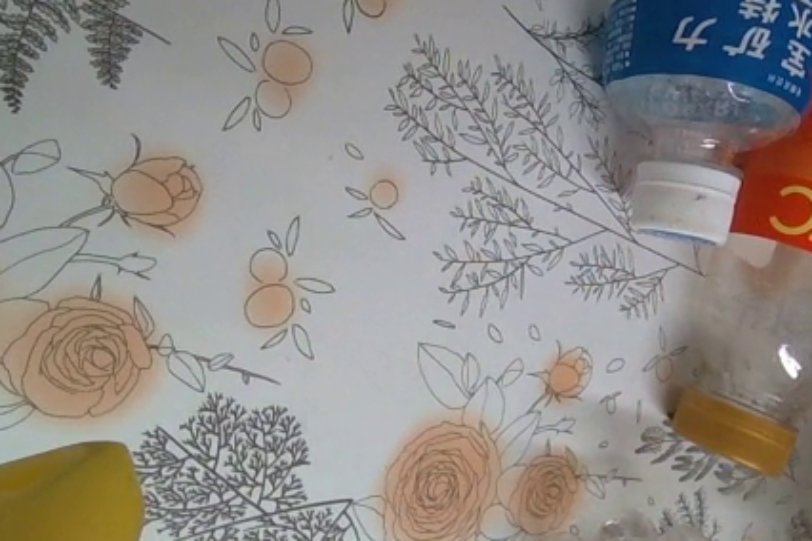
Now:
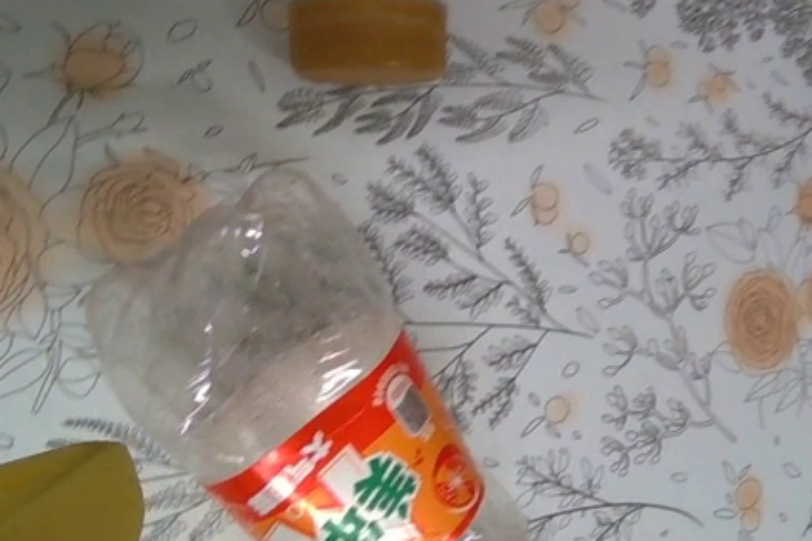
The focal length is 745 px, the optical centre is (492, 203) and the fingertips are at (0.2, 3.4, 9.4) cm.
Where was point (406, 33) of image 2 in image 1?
[767, 448]
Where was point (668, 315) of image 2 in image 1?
out of view
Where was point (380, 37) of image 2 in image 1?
[749, 444]
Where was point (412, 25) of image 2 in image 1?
[773, 445]
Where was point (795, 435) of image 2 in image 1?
out of view
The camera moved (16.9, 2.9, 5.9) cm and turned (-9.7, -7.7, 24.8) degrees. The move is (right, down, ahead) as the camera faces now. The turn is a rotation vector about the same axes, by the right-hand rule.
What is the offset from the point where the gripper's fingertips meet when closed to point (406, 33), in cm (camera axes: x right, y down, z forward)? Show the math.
Same point in image 1: (767, 448)
Lens distortion: small
With the camera's turn undone = (767, 448) rotated by (9.7, 7.7, -24.8) degrees = (931, 167)
Shift in x = 931 - 406 = 525 px
Pixels from centre = 931 - 492 = 439 px
Depth = (focal length * move right - pixels from centre * move ahead) / shift = (745 * 16.9 - 439 * 5.9) / 525 = (12590.5 - 2590.1) / 525 = 10000.4 / 525 = 19.0 cm
Right of the camera = (x - centre x) * depth / focal length = (406 - 492) * 19.0 / 745 = -2.2 cm
Down from the camera = (y - centre y) * depth / focal length = (33 - 203) * 19.0 / 745 = -4.3 cm
From the fingertips = (right, down, depth) - fingertips = (-2.2, -4.3, 19.0) - (0.2, 3.4, 9.4) = (-2.4, -7.7, 9.6) cm
Between the fingers? no
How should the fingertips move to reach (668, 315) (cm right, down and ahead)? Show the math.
Same point in image 1: out of view, so can't triangulate
Estimated depth: about 26.5 cm
Right of the camera = (x - centre x) * depth / focal length = (668 - 492) * 26.5 / 745 = 6.3 cm
Down from the camera = (y - centre y) * depth / focal length = (315 - 203) * 26.5 / 745 = 4.0 cm
From the fingertips = (right, down, depth) - fingertips = (6.3, 4.0, 26.5) - (0.2, 3.4, 9.4) = (6.1, 0.6, 17.1) cm
Between the fingers? no
